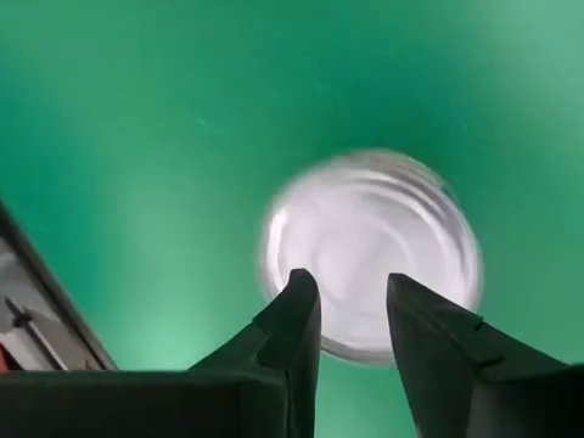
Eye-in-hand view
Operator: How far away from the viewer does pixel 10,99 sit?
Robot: around 9.1 inches
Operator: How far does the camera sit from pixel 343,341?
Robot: around 7.1 inches
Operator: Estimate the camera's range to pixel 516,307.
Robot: around 6.5 inches
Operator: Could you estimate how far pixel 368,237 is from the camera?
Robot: around 6.6 inches
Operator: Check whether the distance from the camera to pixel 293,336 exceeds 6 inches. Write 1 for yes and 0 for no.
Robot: 0
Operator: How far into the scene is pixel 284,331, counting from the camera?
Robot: around 2.8 inches
